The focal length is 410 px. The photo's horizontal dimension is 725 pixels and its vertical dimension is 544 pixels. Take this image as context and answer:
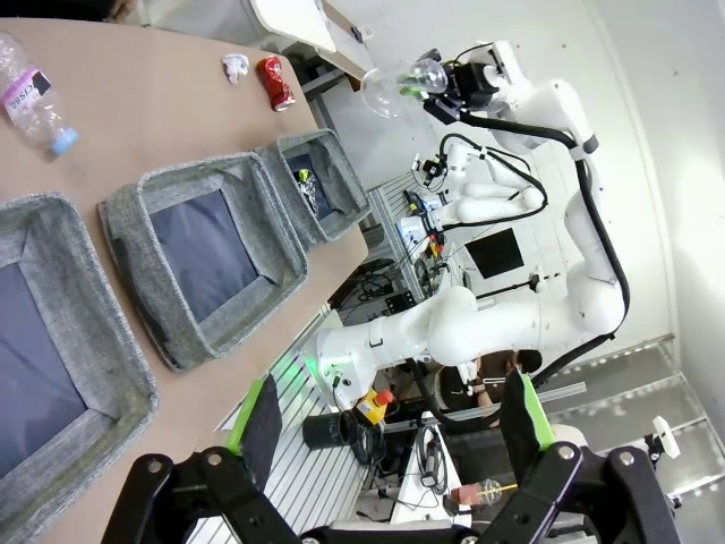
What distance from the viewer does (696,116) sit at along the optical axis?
175.9 centimetres

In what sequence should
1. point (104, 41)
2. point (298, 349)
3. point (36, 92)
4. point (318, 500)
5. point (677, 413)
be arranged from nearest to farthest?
point (36, 92)
point (104, 41)
point (318, 500)
point (298, 349)
point (677, 413)

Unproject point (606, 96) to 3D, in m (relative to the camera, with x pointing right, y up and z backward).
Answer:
(1.976, 1.501, -2.734)

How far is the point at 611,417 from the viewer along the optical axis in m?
2.74

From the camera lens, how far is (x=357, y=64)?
7.381 ft

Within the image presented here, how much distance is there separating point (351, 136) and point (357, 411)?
2874mm

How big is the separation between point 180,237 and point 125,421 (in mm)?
266

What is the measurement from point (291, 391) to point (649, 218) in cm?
340.4

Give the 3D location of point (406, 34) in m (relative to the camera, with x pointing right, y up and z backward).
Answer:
(0.335, 2.053, -3.010)

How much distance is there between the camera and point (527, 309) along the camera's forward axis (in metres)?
0.80

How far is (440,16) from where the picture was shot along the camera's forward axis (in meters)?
2.89

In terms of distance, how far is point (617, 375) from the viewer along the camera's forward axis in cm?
314.3

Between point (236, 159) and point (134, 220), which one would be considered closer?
point (134, 220)

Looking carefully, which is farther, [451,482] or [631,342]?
[631,342]

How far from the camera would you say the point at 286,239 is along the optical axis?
0.65 meters

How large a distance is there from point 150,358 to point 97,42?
0.45 metres

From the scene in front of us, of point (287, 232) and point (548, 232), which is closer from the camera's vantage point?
point (287, 232)

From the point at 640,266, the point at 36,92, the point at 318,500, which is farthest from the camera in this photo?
the point at 640,266

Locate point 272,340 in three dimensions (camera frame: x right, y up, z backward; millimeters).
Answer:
(-152, -99, -652)

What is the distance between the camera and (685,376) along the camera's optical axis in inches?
113.52

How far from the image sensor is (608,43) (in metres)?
2.55

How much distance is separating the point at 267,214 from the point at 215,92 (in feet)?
0.89

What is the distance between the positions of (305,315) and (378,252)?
1344 mm
